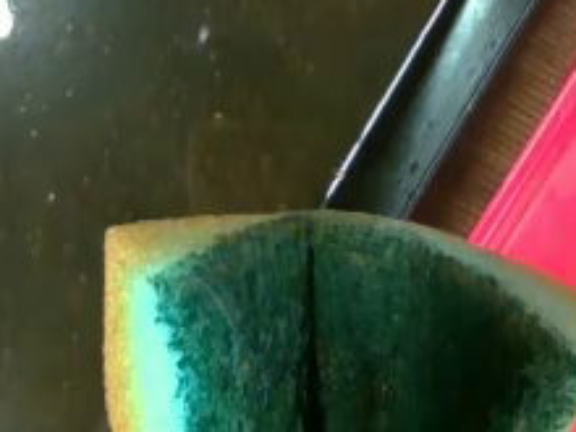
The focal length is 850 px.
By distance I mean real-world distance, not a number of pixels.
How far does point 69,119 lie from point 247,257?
0.403 ft

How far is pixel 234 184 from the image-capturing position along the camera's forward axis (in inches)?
7.90

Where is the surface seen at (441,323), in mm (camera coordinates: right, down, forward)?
(15, 11, 83)

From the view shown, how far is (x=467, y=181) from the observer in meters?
0.21

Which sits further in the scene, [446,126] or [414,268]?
[446,126]

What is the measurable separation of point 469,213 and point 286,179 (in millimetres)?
46

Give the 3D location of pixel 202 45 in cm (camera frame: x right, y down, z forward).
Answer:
(-1.9, -3.8, 19.6)

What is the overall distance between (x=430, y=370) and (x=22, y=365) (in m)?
0.15

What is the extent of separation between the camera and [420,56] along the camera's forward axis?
0.650ft

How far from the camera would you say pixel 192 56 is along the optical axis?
0.20 meters

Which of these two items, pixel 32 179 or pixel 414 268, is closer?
pixel 414 268

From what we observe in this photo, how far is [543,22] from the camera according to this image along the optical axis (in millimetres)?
202

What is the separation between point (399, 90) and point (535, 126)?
35 mm

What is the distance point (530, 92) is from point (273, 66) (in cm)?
6.1

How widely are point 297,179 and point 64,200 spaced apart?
0.177 ft

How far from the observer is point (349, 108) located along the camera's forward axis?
199 millimetres

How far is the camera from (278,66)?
0.647 feet

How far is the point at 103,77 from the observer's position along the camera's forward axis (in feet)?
0.64

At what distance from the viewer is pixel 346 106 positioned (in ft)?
0.65

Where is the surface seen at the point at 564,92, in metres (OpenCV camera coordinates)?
(0.063, -0.028, 0.194)

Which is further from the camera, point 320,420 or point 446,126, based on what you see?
point 446,126
